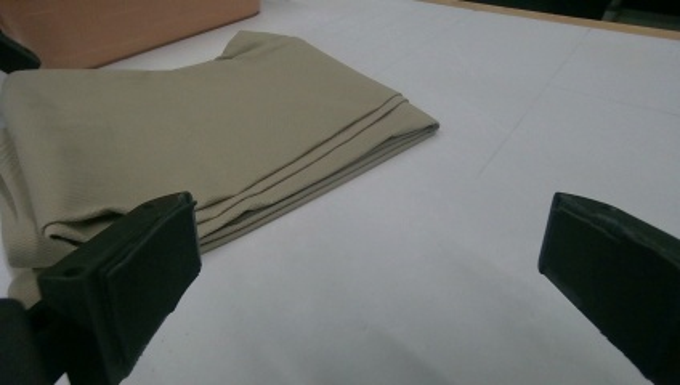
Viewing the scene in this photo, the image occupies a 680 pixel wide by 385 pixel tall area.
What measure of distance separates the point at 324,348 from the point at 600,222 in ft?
0.317

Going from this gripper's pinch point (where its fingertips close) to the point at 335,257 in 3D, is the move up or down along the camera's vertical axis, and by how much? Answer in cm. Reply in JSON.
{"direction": "down", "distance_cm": 2.3}

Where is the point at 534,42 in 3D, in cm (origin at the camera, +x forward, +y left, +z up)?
(33.2, -18.7, 14.4)

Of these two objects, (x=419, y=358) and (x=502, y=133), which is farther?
(x=502, y=133)

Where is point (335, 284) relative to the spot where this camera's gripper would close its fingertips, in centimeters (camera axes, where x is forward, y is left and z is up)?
(3.5, 1.0, -3.3)

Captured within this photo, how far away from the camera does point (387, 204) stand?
7.11 inches

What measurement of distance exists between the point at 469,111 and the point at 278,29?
248 mm

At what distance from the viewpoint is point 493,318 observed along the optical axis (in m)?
0.134

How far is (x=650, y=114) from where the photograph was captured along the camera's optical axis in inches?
9.20

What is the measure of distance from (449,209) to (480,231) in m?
0.019

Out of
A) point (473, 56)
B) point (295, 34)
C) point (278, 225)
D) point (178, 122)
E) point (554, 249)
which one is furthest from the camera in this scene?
point (295, 34)

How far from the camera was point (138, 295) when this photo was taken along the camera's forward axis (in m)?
0.065

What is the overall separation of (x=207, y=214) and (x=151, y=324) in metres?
0.109

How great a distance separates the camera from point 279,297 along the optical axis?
5.67 inches

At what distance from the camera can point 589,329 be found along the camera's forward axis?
0.426 feet

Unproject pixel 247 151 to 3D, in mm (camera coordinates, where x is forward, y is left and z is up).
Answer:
(216, 57, 25)

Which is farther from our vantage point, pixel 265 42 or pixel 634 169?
pixel 265 42

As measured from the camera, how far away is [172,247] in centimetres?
7.6

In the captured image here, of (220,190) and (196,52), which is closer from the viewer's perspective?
(220,190)

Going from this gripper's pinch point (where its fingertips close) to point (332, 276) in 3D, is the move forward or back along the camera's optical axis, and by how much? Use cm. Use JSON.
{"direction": "forward", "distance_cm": 3.8}

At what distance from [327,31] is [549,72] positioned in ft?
0.726

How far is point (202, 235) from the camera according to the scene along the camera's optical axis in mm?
162

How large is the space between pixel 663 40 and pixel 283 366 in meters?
0.428

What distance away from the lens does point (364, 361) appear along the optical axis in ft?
0.407

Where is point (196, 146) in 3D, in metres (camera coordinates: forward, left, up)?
(0.220, 0.090, 0.029)

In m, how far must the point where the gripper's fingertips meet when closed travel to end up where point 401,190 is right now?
0.080

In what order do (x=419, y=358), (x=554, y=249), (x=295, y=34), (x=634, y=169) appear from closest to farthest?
(x=554, y=249), (x=419, y=358), (x=634, y=169), (x=295, y=34)
